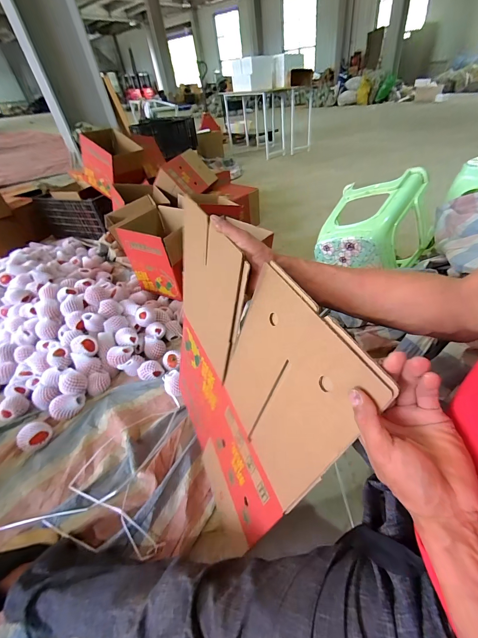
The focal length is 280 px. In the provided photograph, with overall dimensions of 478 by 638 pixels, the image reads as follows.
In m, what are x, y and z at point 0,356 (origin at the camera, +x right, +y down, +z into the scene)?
(-0.845, 0.133, 1.090)

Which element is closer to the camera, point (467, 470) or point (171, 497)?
point (467, 470)

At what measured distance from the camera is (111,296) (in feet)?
4.00

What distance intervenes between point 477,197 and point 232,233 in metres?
1.38

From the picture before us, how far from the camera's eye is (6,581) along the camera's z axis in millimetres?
534

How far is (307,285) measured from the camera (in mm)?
395

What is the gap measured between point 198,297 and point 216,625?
49.8 centimetres

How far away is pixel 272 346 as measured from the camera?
0.40 m

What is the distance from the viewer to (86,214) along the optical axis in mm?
2046

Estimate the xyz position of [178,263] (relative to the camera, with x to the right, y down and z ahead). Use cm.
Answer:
(-23.3, -22.9, 115.9)

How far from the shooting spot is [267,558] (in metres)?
0.40

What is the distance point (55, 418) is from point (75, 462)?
19.5cm

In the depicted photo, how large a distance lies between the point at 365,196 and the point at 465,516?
1302 mm

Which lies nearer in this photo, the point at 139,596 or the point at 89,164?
the point at 139,596

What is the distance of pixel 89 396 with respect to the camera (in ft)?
3.28

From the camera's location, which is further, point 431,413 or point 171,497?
point 171,497

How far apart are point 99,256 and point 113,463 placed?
1361 mm

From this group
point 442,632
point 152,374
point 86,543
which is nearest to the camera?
point 442,632

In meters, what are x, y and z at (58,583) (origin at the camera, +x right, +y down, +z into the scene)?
(-0.313, 0.465, 0.521)

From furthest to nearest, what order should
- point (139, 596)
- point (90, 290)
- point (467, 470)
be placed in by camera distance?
point (90, 290), point (139, 596), point (467, 470)

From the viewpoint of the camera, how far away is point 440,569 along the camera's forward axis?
198 millimetres

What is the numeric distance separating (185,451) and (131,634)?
38.0 cm

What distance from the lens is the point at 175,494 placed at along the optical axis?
27.70 inches
